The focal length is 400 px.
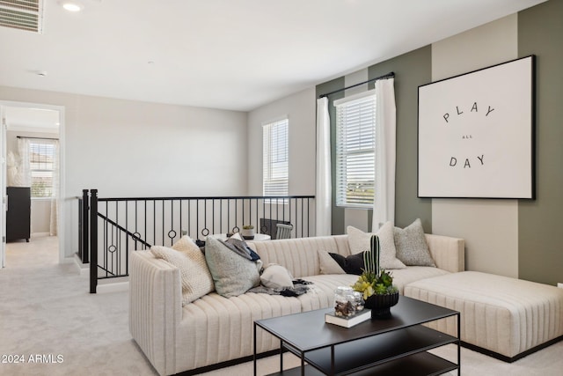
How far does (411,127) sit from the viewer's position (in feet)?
14.1

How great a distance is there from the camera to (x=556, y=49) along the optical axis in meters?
3.14

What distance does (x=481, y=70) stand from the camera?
3.61 meters

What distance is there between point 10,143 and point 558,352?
10924 millimetres

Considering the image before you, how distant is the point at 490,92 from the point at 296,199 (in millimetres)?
3050

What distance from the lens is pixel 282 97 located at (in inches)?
252

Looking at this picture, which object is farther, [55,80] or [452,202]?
[55,80]

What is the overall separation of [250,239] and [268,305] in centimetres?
158

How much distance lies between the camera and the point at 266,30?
3.66 meters

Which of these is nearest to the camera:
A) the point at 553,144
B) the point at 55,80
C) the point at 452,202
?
the point at 553,144

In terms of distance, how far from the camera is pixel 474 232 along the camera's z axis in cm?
371

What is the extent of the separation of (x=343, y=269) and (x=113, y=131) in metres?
4.66

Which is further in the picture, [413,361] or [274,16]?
[274,16]

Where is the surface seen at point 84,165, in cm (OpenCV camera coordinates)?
(-308, -34, 626)

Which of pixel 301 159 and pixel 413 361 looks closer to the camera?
pixel 413 361

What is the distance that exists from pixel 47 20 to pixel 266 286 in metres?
2.91

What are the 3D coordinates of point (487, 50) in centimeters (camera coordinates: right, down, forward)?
(186, -124, 360)

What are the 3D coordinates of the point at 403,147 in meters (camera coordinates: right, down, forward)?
(1.34, -0.45, 4.41)

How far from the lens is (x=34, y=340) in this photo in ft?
9.91

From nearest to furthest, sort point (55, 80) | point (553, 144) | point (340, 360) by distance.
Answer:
point (340, 360) < point (553, 144) < point (55, 80)

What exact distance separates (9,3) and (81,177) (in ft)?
12.0

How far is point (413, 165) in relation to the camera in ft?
14.1

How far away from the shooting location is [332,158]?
17.6ft
